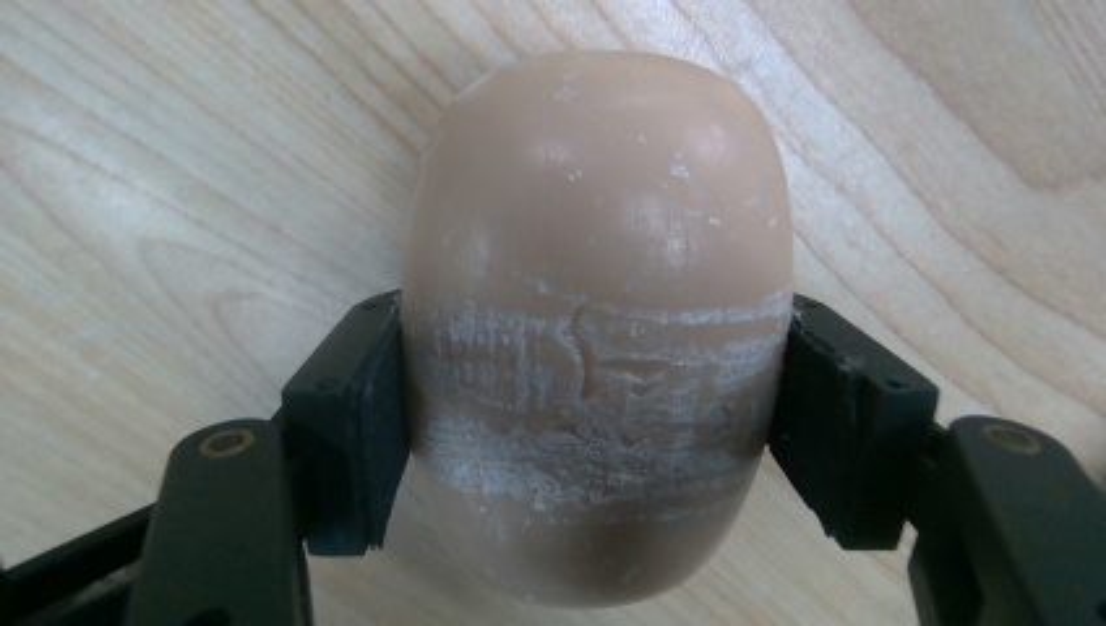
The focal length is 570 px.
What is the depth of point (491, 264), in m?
0.07
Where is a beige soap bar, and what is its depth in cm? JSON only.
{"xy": [596, 269], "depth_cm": 6.4}
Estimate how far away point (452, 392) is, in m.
0.07
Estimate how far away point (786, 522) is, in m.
0.13
